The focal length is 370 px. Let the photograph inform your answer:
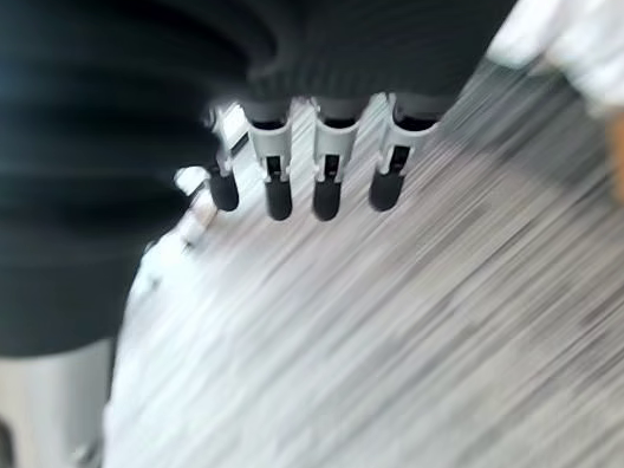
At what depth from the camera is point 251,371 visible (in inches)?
37.96

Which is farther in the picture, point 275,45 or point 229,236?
point 229,236

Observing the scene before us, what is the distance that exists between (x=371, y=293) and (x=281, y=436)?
38.2cm

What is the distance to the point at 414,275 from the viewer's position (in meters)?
0.850

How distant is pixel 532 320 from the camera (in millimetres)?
657

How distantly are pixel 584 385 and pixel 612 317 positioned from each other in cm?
11.6

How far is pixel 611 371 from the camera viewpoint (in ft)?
1.824

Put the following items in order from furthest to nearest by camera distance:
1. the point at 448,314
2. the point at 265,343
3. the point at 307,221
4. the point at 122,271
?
the point at 307,221 → the point at 265,343 → the point at 448,314 → the point at 122,271

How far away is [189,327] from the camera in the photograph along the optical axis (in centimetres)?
124.5

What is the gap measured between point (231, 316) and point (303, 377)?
0.383 meters

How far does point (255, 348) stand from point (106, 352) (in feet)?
3.265

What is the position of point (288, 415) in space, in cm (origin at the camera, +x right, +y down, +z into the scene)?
(-5.2, 41.3, 81.8)

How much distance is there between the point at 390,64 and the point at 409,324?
0.770m

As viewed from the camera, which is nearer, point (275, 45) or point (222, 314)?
point (275, 45)

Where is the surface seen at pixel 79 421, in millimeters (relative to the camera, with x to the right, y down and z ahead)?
(-41, 33, 62)

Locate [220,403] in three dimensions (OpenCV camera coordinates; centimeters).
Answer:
(-24.6, 45.6, 95.7)

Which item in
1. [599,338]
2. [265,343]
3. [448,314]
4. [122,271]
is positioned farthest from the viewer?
[265,343]

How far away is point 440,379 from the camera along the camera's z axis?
68.5 cm

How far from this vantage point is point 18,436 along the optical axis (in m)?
0.056

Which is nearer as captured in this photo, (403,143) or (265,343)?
(403,143)

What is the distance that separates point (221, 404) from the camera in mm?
954

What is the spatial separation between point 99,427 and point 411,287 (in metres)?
0.813

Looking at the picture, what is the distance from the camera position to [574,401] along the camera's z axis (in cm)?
55.8
